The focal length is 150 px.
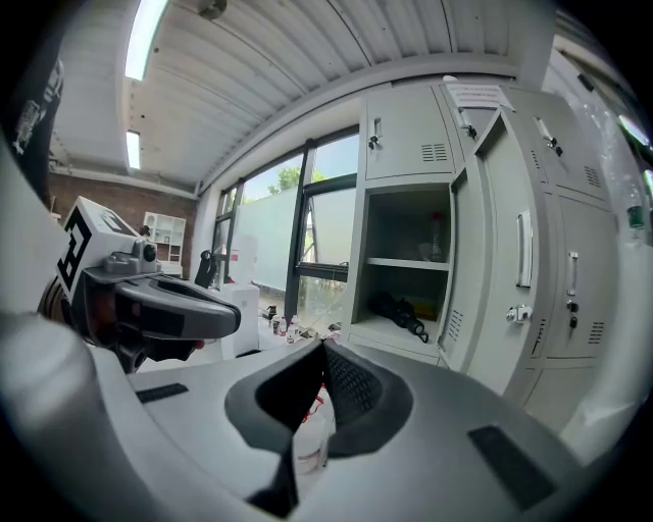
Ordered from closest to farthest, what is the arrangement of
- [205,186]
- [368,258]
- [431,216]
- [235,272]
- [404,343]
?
[404,343]
[368,258]
[431,216]
[235,272]
[205,186]

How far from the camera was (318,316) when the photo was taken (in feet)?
4.813

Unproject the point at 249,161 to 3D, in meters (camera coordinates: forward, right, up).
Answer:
(1.930, -1.162, 1.512)

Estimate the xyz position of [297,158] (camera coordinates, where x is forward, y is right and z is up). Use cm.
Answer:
(171.7, -37.2, 131.3)

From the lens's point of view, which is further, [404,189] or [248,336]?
[248,336]

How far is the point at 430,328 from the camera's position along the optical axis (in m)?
0.427

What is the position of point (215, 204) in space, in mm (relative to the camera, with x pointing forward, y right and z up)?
(2777, -2385, 1241)

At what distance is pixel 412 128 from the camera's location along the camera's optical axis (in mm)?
354

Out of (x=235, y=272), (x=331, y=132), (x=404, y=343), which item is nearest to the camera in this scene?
(x=404, y=343)

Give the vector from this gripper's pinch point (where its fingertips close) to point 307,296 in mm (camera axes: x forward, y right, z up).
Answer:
(1442, -190, -297)

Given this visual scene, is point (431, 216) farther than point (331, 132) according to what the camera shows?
No

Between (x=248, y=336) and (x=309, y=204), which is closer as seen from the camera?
(x=248, y=336)

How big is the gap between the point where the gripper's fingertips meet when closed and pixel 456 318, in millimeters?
329

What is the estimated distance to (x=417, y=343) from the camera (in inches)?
13.13

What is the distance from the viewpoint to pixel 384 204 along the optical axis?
0.530 meters

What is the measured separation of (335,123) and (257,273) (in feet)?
6.599

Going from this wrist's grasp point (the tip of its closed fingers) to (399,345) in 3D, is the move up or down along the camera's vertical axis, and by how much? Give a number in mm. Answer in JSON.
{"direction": "down", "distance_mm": 166}

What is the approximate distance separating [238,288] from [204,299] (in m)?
1.240

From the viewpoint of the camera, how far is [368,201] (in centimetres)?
45.2

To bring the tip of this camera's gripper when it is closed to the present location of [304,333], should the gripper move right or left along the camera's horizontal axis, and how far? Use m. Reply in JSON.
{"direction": "left", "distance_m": 0.203}

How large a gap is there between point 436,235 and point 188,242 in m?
4.501

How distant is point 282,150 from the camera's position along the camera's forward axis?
5.693ft

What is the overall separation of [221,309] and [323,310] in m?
1.404

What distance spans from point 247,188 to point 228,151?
746 millimetres

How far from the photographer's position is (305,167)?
149.7 centimetres

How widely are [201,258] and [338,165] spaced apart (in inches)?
96.87

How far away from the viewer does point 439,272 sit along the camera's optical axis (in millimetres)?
605
